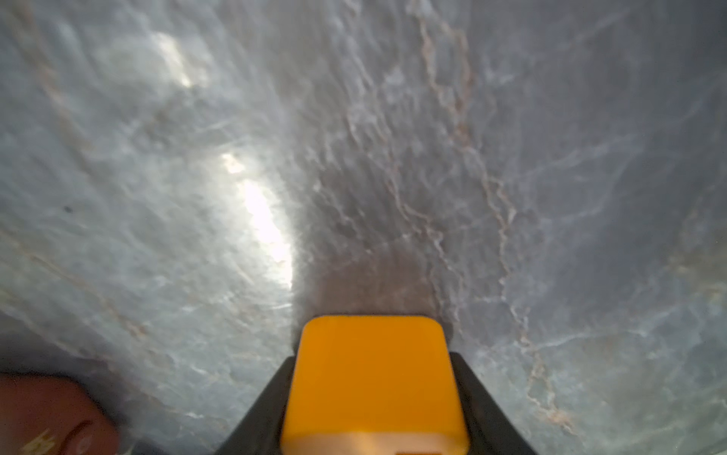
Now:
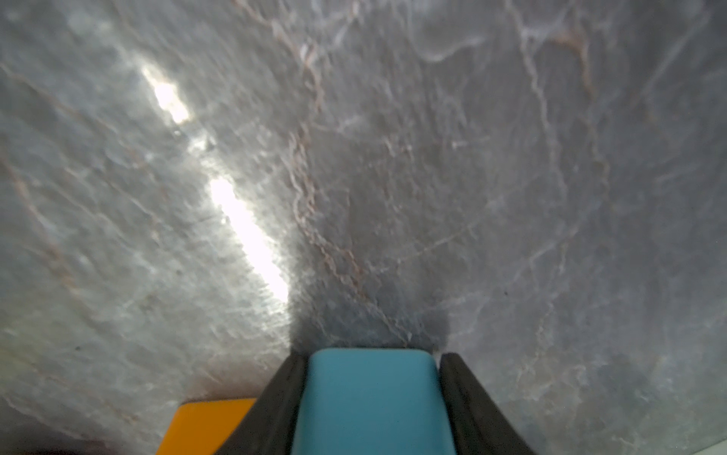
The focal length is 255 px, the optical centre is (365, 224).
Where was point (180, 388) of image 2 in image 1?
[200, 287]
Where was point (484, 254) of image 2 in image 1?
[664, 53]
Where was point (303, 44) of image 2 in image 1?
out of view
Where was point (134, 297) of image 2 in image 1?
[141, 115]
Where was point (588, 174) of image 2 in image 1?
out of view
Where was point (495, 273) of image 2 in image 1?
[667, 97]
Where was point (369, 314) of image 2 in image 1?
[465, 169]
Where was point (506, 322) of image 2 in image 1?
[651, 196]
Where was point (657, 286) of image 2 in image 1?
out of view
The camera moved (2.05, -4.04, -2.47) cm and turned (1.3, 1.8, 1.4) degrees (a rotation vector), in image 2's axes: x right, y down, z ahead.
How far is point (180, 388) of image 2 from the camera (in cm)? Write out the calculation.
Match in image 1: (200, 287)
Lens distortion: small, but non-square pixels can throw off triangulation
Depth by eye ≈ 10.2 cm
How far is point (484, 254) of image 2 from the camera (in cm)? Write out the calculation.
Match in image 1: (664, 53)
Lens distortion: small, but non-square pixels can throw off triangulation
Depth by eye ≈ 7.7 cm
